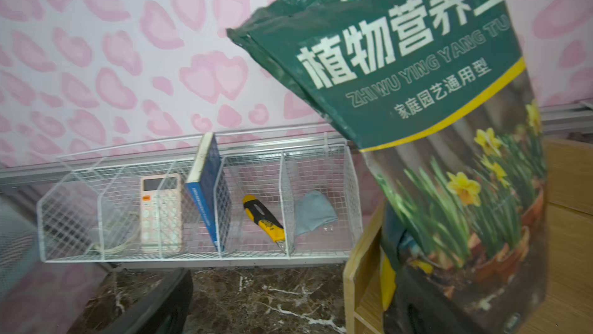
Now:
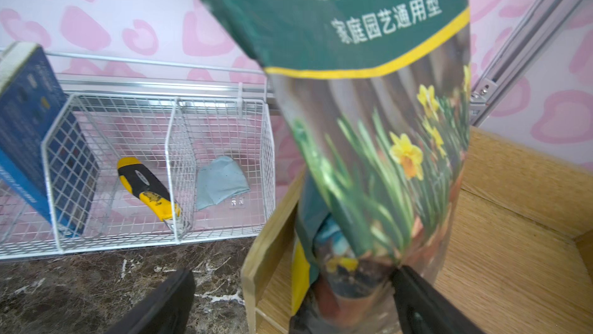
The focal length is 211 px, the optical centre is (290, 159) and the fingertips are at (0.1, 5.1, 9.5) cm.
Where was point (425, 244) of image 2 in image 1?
[494, 259]
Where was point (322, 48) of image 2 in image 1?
[389, 127]
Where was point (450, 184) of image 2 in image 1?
[520, 210]
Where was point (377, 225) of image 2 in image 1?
[437, 235]
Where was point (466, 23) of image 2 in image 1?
[522, 71]
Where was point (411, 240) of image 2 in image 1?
[470, 250]
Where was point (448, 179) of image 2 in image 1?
[513, 205]
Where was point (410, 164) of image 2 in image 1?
[466, 194]
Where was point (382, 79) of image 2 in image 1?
[438, 134]
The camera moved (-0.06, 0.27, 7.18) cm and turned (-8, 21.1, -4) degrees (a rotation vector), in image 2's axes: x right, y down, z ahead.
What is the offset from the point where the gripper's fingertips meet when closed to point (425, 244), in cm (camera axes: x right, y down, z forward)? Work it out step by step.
Match in image 1: (494, 259)
Lens distortion: small
Without the rotation = (494, 259) rotated by (8, -21.1, 4) degrees = (369, 216)
Disparity in x = 369 - 425 = -56 px
Pixels from centre = 369 - 290 = 79 px
Depth = (focal length * move right - pixels from centre * move ahead) / disparity = (211 * (-0.06) - 79 * 7.18) / (-56) = (-12.66 - 567.22) / (-56) = -579.88 / (-56) = 10.4 cm
Right of the camera ≈ 6.7 cm
Down from the camera ≈ 3.9 cm
From the fingertips = (right, down, depth) - fingertips = (6.7, 3.9, 10.4) - (0.1, 5.1, 9.5) = (6.6, -1.2, 0.9) cm
Is that point where the fingertips would close? no
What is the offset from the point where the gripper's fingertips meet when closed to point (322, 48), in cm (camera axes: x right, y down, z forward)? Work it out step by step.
Match in image 1: (389, 127)
Lens distortion: small, but non-square pixels can throw off triangulation
Estimated depth ≈ 7.7 cm
Right of the camera ≈ 1.2 cm
Down from the camera ≈ -3.8 cm
From the fingertips = (right, down, depth) - fingertips = (1.2, -3.8, 7.7) - (0.1, 5.1, 9.5) = (1.1, -8.9, -1.8) cm
Is that point where the fingertips would close? no
